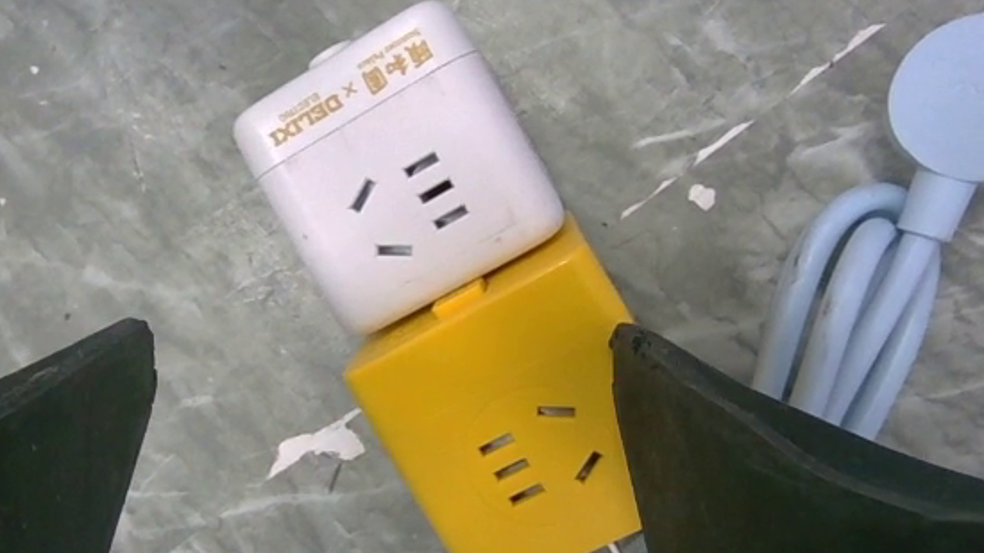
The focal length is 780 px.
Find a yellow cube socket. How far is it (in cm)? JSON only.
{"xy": [482, 376], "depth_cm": 16.0}
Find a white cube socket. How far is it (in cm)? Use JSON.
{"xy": [387, 149], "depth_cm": 16.5}
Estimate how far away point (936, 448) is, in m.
0.20
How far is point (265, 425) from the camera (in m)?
0.24
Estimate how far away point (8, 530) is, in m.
0.10
